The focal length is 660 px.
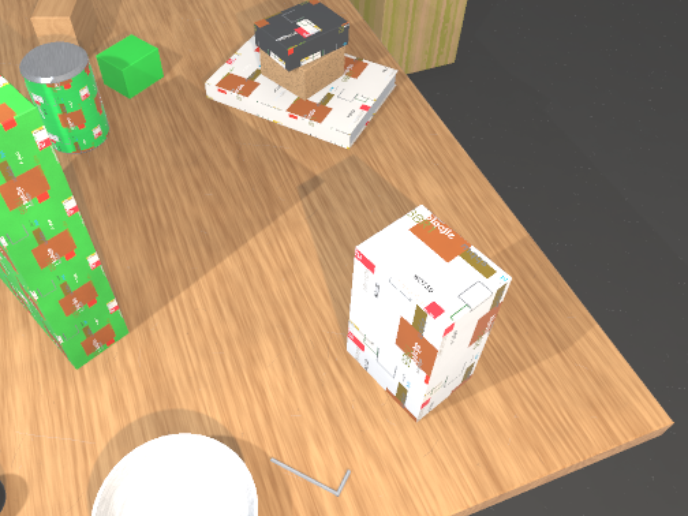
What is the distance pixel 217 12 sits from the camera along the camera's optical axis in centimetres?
97.2

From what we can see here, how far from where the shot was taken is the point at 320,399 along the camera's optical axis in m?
0.59

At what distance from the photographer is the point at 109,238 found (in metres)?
0.70

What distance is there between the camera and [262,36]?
2.572ft

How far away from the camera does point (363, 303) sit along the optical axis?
54.3cm

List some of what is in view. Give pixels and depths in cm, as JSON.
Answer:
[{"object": "book", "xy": [313, 115], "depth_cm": 80.0}, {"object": "box", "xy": [130, 66], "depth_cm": 81.4}]

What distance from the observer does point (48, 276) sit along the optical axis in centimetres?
50.4

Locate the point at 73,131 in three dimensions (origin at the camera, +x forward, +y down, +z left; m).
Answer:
(0.746, -0.146, 0.313)

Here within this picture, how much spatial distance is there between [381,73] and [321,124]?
0.13 meters

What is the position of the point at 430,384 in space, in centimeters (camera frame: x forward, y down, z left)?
(53.2, 10.1, -6.9)

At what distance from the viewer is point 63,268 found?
0.51 meters

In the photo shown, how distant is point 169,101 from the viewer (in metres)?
0.84

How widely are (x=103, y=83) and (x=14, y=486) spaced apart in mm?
536

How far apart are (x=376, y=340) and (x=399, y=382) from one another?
1.69 inches

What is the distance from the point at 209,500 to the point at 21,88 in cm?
61.7
